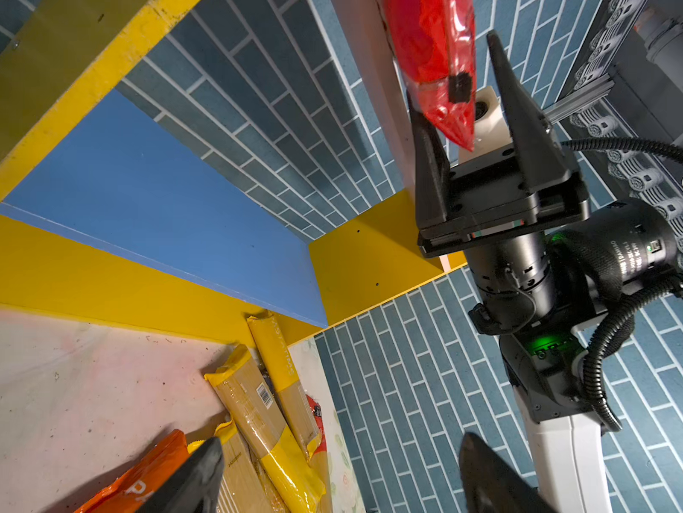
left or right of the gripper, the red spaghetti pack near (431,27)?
The answer is right.
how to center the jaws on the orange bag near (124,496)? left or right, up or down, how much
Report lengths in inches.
Move 8.4 inches to the left and 8.6 inches down.
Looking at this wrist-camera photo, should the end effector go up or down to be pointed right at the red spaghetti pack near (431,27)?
Nudge it up.
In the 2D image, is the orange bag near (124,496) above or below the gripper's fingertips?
In the 2D image, the orange bag near (124,496) is below the gripper's fingertips.
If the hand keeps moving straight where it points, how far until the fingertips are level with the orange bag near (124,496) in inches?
4.2 inches.
